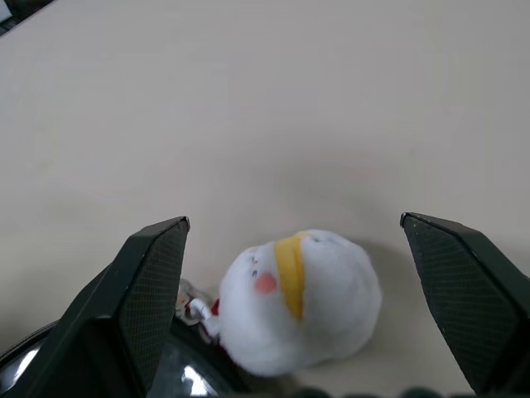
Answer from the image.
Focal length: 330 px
Grasp planning: width of the plush charm at (301, 298)?
72 mm.

